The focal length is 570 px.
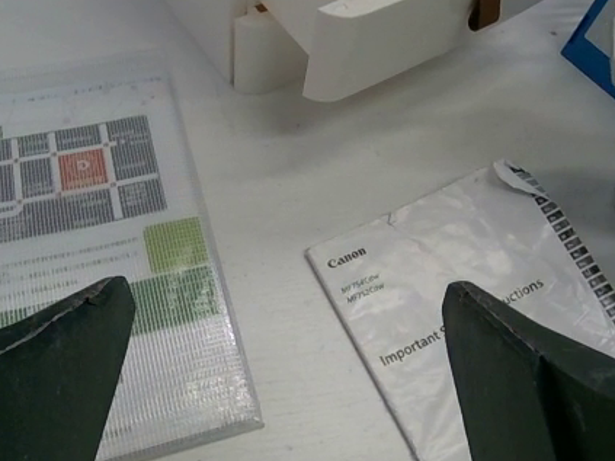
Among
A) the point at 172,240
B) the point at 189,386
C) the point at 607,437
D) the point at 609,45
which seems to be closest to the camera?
the point at 607,437

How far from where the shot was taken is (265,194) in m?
0.440

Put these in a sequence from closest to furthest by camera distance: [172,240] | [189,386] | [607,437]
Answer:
[607,437] < [189,386] < [172,240]

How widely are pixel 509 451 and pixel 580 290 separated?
0.343 metres

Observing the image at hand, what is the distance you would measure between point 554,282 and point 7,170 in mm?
410

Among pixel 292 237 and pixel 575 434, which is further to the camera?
pixel 292 237

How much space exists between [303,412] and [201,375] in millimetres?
69

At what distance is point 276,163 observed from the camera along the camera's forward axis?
45.6 centimetres

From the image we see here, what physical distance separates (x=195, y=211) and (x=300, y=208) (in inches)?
3.10

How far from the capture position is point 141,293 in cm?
38.7

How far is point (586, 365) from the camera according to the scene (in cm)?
8.8

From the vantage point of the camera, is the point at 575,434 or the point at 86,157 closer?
the point at 575,434

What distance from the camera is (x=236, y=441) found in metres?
0.352

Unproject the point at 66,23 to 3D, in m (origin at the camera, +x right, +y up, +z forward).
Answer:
(-0.214, 0.183, 0.501)

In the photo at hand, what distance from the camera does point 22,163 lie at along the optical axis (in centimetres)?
42.6

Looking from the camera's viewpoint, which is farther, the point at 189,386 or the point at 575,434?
the point at 189,386

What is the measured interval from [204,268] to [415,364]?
0.159 m

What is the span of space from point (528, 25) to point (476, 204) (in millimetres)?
252

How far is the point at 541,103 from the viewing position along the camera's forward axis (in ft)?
1.709

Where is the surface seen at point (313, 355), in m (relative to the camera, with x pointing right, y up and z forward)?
(0.004, -0.084, 0.383)

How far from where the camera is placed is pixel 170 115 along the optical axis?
46.4 centimetres

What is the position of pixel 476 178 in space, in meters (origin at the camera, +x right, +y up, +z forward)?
(0.129, 0.040, 0.437)

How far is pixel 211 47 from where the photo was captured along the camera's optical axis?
484mm
